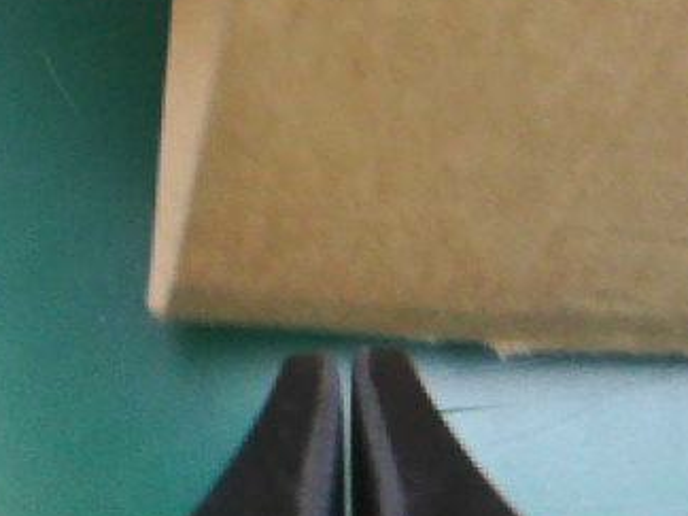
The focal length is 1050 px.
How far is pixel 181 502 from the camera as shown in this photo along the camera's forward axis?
0.662 feet

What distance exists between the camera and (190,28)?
217mm

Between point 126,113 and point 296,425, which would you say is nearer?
point 296,425

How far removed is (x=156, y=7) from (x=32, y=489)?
9.9 centimetres

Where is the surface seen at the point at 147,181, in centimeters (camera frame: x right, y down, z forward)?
(-4.0, -1.6, 21.2)

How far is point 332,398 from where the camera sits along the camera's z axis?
105 mm

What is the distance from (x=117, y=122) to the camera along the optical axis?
0.701ft

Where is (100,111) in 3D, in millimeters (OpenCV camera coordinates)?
(-50, -30, 214)

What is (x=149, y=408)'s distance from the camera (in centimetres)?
20.4

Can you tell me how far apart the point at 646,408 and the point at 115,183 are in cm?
11.3

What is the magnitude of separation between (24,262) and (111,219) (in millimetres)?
19

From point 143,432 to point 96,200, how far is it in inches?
1.83

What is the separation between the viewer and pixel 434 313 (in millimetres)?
204

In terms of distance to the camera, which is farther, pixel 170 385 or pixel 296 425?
pixel 170 385

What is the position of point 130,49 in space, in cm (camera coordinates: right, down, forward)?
(-4.5, -4.4, 21.6)

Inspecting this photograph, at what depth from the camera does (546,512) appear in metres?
0.204

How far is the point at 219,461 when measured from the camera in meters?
0.203

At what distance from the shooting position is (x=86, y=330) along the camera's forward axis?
0.206 meters

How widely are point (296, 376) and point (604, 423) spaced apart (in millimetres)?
114

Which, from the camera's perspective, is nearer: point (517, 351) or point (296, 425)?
point (296, 425)
